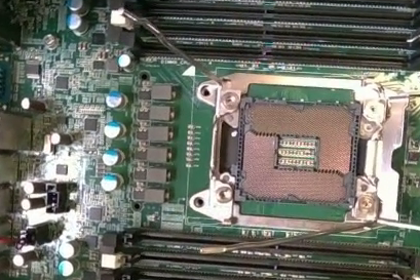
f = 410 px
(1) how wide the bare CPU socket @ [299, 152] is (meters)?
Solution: About 0.057 meters
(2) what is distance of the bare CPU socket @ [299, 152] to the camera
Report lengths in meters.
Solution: About 0.202 meters
